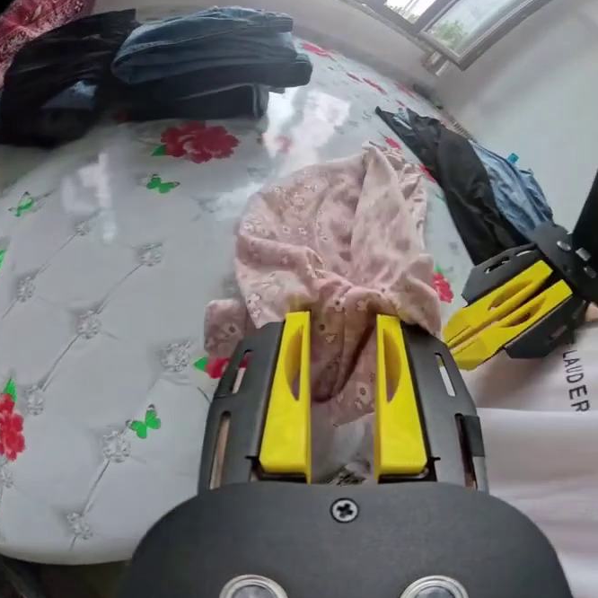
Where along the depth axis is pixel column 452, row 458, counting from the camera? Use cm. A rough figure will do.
approx. 5 cm
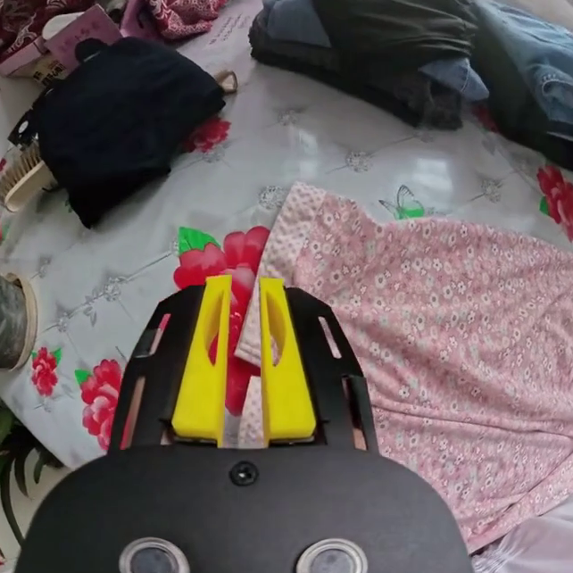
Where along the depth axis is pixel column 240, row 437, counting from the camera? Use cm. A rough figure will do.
approx. 21 cm
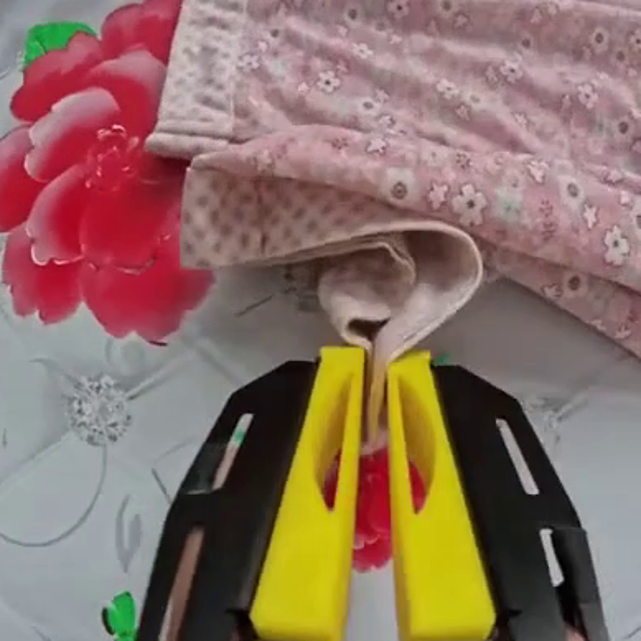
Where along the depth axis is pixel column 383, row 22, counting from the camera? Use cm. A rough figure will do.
approx. 20 cm
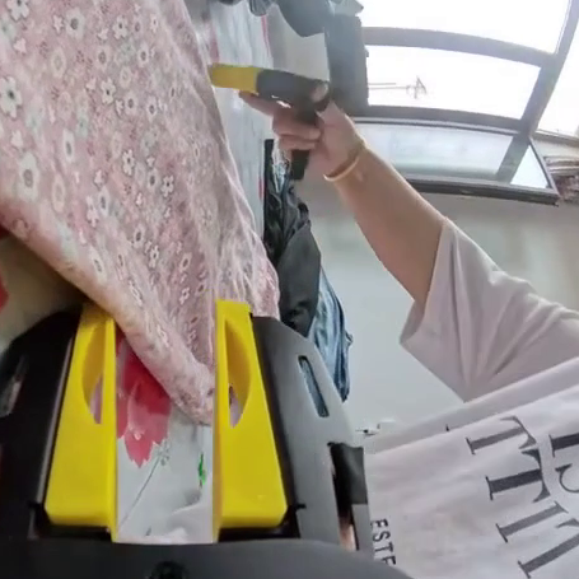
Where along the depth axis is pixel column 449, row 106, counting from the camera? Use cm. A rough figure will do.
approx. 197 cm
